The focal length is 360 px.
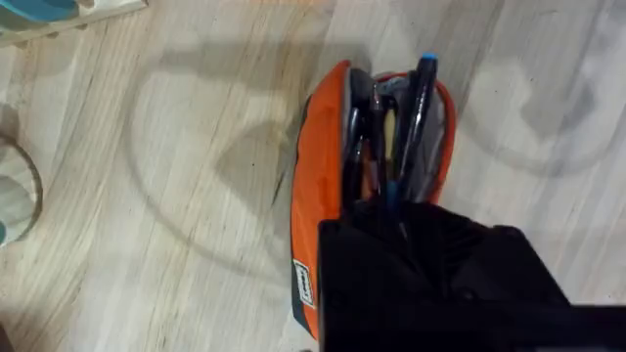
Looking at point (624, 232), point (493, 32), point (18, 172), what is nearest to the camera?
point (18, 172)

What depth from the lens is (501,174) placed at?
0.328m

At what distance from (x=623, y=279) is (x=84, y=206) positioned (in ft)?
1.677

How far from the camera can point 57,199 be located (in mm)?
298

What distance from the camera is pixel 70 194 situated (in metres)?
0.298

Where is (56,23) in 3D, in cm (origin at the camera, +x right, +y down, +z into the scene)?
(-19.2, -11.7, 26.9)

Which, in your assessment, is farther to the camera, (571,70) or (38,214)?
(571,70)

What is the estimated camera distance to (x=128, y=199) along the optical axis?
0.994ft

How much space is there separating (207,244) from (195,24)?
185 mm

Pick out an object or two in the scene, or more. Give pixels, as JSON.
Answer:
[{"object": "black pen", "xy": [416, 112]}]

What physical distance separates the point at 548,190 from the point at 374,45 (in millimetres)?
212

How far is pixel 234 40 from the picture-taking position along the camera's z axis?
0.959 feet

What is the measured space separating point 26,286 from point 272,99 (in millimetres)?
266

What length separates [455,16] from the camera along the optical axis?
30.5 centimetres

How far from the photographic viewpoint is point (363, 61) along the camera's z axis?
0.995ft

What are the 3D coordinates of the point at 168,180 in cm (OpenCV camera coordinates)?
(-12.1, 0.1, 30.4)

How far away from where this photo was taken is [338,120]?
0.218m
